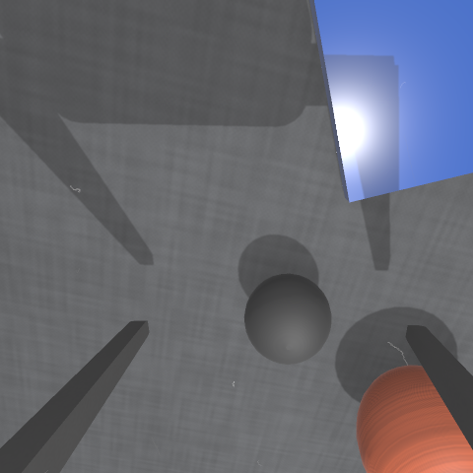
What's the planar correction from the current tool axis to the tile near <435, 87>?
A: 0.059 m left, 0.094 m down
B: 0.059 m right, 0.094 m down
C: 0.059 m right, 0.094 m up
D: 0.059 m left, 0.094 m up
C: 0.059 m right, 0.094 m up

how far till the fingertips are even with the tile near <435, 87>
0.018 m

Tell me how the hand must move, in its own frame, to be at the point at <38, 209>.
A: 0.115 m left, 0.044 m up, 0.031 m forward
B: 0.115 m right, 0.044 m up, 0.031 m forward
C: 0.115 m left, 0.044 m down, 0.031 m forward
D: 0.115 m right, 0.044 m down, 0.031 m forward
A: 0.115 m left, 0.044 m up, 0.031 m forward

